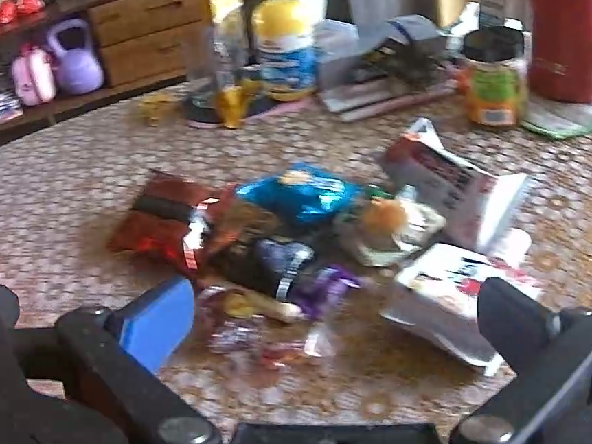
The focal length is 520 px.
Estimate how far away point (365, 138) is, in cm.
48.1
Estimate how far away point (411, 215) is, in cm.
33.1
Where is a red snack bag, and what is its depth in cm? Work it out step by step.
Position in the image: (170, 222)
Endpoints: (162, 260), (189, 181)
Size in pixels = √((189 − 162)² + (260 − 181)²) = 83 px
Actual size ≈ 6.1 cm
Distance = focal length × actual size / size in pixels = 520 × 6.1 / 83 = 38.2 cm
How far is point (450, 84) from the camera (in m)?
0.53
